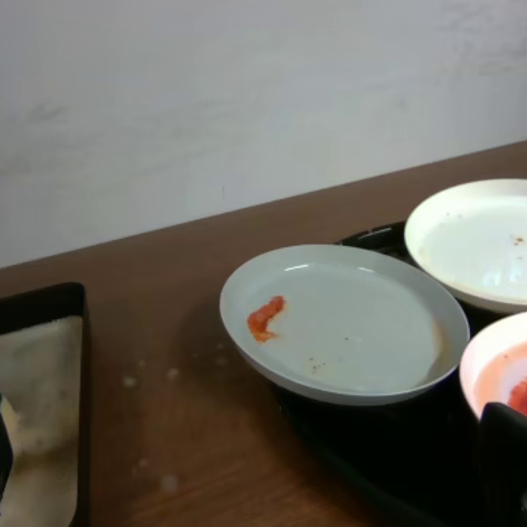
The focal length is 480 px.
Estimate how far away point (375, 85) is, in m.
0.621
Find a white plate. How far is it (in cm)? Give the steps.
Position in the image: (369, 327)
Edge pixels: (219, 304), (465, 345)
Size in pixels = √((465 − 219)² + (345 − 304)²) = 249 px
True size ≈ 18.1 cm
Distance from the camera = focal length × true size / size in pixels = 480 × 18.1 / 249 = 34.9 cm
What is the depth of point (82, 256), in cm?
58.0
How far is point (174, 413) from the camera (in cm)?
33.8
